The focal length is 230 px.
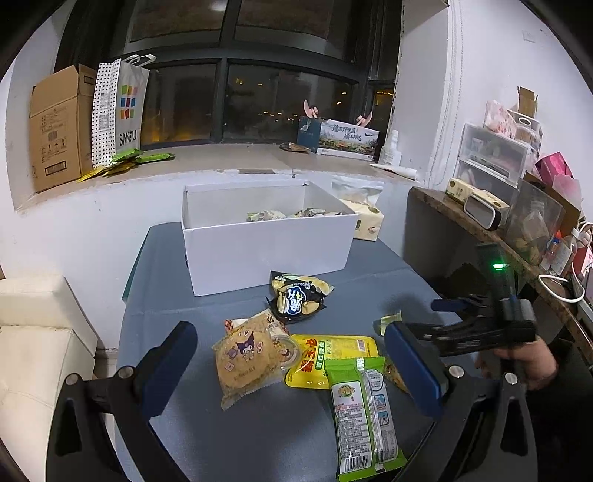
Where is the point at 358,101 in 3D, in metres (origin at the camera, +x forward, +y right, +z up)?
(0.964, 0.350, 0.817)

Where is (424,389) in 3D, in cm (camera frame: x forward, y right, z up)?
(6.3, 4.8, -4.9)

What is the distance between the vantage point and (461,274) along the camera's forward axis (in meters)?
1.090

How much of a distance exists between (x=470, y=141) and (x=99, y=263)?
55.57 inches

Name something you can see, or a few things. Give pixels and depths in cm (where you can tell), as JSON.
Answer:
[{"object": "shopping bag", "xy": [118, 111]}, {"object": "black chip bag", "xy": [298, 296], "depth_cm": 30.0}, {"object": "wooden shelf", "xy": [457, 214], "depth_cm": 55.3}, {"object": "blue table", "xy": [259, 426], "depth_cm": 18.9}, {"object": "cream sofa", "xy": [37, 352]}, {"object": "cardboard box", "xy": [59, 125]}]

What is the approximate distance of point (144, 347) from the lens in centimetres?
23.7

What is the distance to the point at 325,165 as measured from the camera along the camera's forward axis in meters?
0.670

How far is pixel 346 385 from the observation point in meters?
0.218

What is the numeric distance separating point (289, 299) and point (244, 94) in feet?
3.188

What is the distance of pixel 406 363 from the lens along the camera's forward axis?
0.080 meters

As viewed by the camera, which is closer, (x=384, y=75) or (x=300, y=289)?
(x=300, y=289)

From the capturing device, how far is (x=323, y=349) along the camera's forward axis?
0.256 m

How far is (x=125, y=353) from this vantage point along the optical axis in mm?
221

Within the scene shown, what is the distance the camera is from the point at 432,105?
599 mm

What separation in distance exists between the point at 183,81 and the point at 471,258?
1.731m

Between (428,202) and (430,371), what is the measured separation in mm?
755

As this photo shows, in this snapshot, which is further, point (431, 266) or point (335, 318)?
point (431, 266)

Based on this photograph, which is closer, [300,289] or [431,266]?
[300,289]
